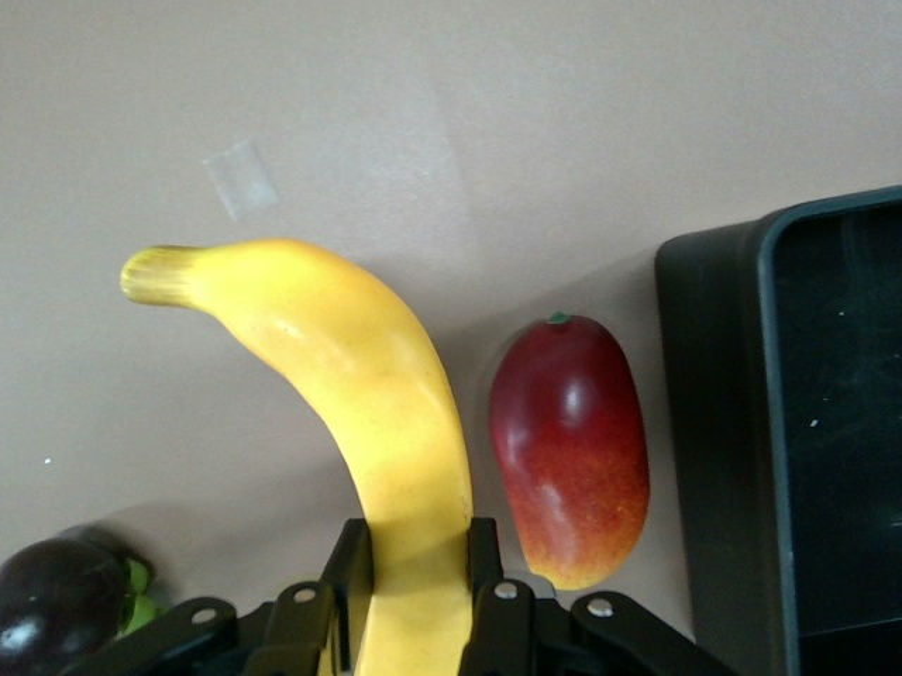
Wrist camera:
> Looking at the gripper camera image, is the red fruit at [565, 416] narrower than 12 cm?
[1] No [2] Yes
2
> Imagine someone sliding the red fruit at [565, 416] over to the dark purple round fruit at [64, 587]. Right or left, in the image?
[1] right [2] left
2
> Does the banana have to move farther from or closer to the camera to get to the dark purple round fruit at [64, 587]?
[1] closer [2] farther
2
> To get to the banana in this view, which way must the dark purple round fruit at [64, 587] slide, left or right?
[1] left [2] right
2
